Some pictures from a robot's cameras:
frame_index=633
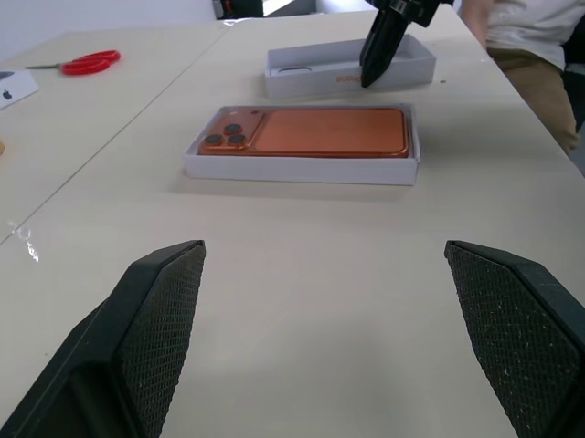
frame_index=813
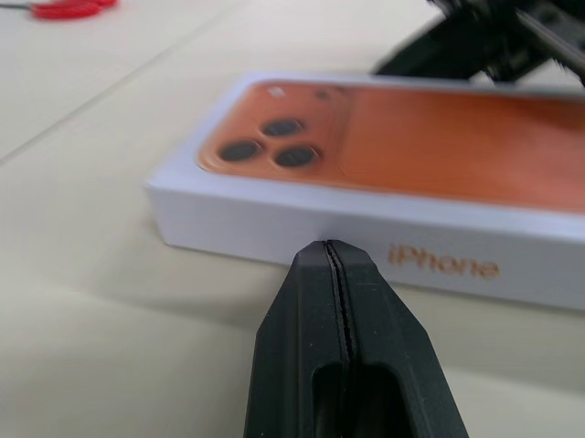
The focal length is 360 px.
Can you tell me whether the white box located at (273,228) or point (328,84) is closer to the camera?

white box located at (273,228)

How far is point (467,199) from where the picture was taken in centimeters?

9.5

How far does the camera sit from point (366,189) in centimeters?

10.0

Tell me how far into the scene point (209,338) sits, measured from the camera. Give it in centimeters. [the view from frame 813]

10.1

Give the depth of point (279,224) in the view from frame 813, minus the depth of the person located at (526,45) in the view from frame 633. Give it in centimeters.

-85.8

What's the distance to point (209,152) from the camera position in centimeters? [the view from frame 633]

27.6

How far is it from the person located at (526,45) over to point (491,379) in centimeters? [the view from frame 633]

117.5

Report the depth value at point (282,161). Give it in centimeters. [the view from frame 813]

11.4

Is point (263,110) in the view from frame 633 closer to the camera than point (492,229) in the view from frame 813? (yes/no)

No

